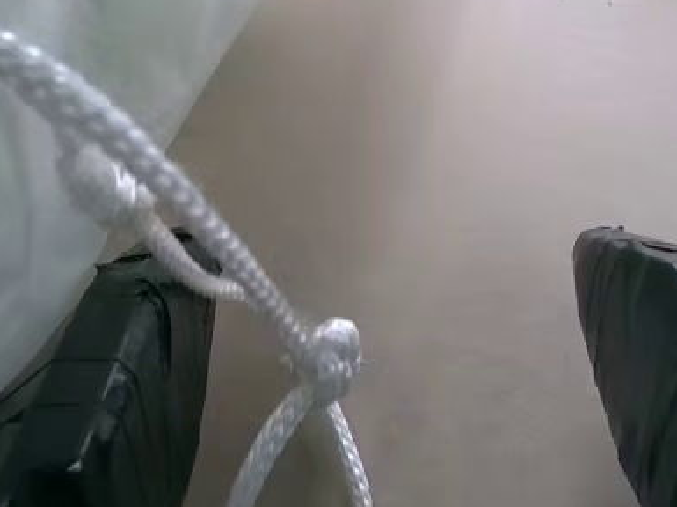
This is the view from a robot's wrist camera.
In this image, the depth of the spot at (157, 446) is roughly 2.6 inches.
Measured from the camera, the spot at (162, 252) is 2.8 inches away.
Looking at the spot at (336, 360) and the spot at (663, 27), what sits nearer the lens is the spot at (336, 360).
